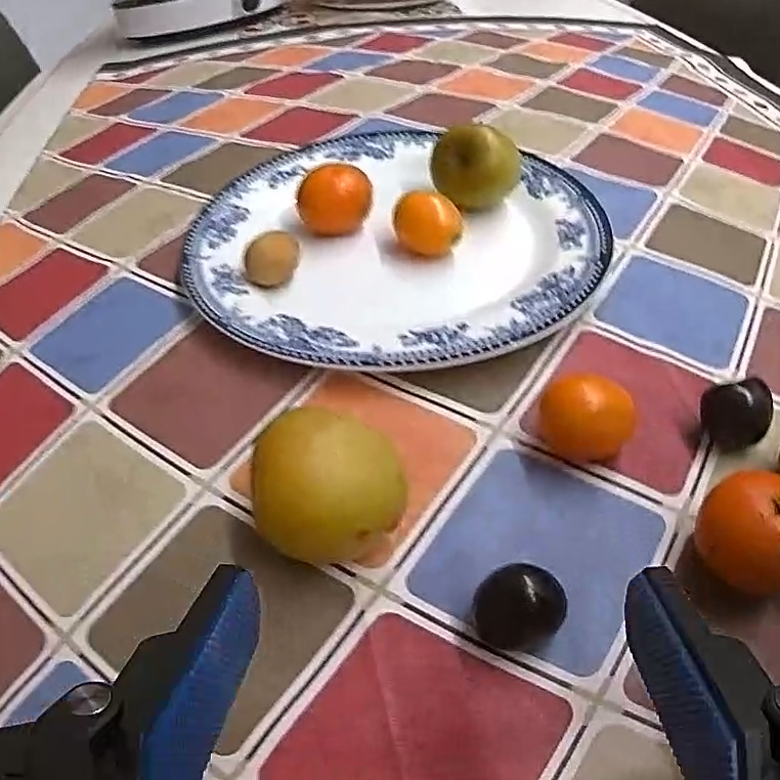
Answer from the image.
- the green fruit at pixel 327,477 real width (centimeters): 4
- range to the green fruit at pixel 327,477 (centimeters): 17
- sensor-to-blue-and-white plate at pixel 373,306 distance (centimeters): 28
